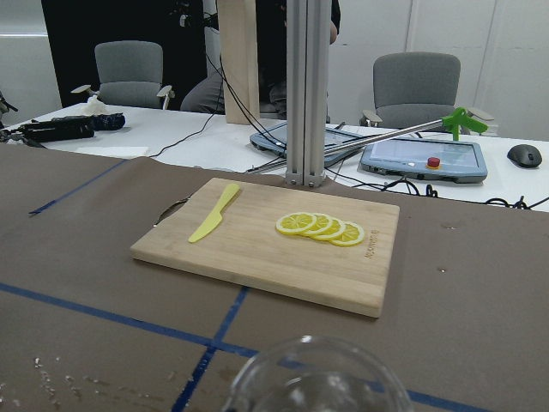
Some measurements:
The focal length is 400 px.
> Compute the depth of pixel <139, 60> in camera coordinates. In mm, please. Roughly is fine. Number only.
2549
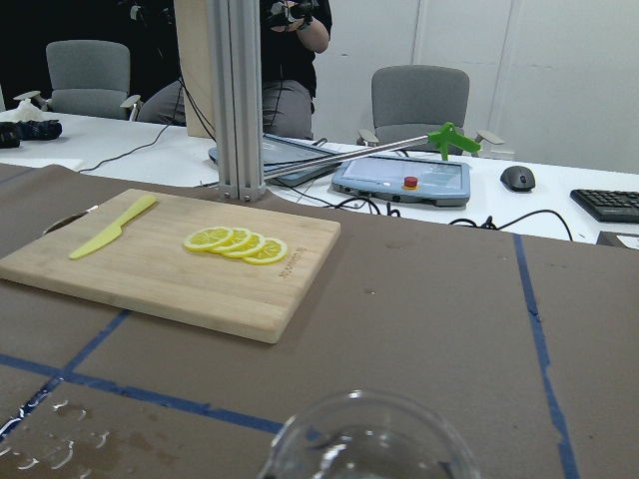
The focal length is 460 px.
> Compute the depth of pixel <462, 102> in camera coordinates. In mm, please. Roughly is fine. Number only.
2053
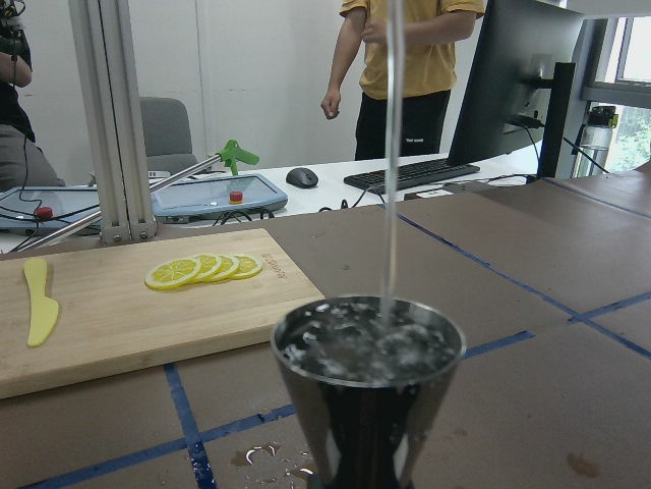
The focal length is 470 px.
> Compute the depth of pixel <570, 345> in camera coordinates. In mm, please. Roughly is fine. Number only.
442
